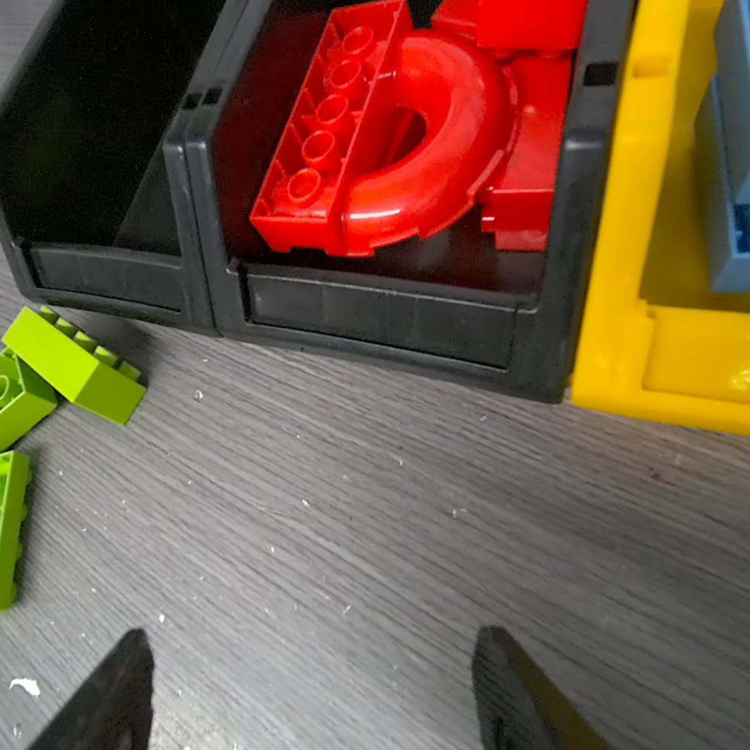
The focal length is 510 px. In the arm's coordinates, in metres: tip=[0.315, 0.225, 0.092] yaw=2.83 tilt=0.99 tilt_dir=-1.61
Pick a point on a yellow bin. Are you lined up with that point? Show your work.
Yellow bin: pixel (724, 375)
Spot straight below the gripper: (411, 645)
Offset right in the image ≈ 0.089 m
Offset up in the image ≈ 0.052 m
Image right, in the arm's axes = (cos(yaw), sin(yaw)) = (cos(2.83), sin(2.83)) = (-0.952, 0.307)
Image up, in the arm's axes = (-sin(yaw), cos(yaw)) = (-0.307, -0.952)
Move = offset right * image right + offset up * image up = 0.089 * (-0.952, 0.307) + 0.052 * (-0.307, -0.952) = (-0.101, -0.022) m
Goal = tip + move = (0.315, 0.225) + (-0.101, -0.022) = (0.214, 0.203) m
Length of the move = sqrt((-0.101)^2 + (-0.022)^2) = 0.103 m
Lined up (within 0.02 m)? 0.103 >= 0.02, so no
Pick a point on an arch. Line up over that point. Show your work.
Arch: pixel (440, 139)
Spot straight below the gripper: (411, 645)
Offset right in the image ≈ 0.035 m
Offset up in the image ≈ 0.139 m
Image right, in the arm's axes = (cos(yaw), sin(yaw)) = (cos(2.83), sin(2.83)) = (-0.952, 0.307)
Image up, in the arm's axes = (-sin(yaw), cos(yaw)) = (-0.307, -0.952)
Move = offset right * image right + offset up * image up = 0.035 * (-0.952, 0.307) + 0.139 * (-0.307, -0.952) = (-0.076, -0.122) m
Goal = tip + move = (0.315, 0.225) + (-0.076, -0.122) = (0.239, 0.103) m
Length of the move = sqrt((-0.076)^2 + (-0.122)^2) = 0.144 m
Already lined up (within 0.02 m)? 0.144 >= 0.02, so no
